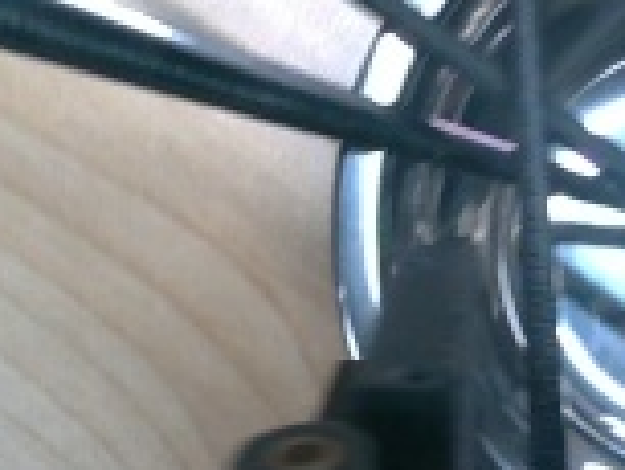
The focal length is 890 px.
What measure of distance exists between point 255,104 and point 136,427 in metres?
0.087

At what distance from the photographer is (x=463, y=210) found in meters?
0.147

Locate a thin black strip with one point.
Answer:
(529, 79)

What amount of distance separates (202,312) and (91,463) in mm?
36

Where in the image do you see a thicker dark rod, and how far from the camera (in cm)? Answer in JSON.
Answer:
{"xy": [59, 26], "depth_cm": 11.4}

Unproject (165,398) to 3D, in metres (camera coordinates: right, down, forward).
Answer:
(-0.028, 0.033, 0.186)

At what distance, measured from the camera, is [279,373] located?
18.3cm

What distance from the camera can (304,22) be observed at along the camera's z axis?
0.629 ft

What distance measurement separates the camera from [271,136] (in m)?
0.190

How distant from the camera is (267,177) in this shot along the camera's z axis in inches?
7.43

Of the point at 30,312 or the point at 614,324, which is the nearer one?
the point at 614,324

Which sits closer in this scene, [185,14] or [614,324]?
[614,324]

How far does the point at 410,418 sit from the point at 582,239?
4.18 inches

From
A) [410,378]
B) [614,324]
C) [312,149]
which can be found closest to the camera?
[410,378]

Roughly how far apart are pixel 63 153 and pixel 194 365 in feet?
0.168

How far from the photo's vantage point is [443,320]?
8.6 cm

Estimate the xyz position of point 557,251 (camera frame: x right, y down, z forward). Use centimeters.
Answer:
(4.8, 0.3, 17.0)

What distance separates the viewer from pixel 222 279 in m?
0.188

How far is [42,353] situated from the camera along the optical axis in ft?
0.630
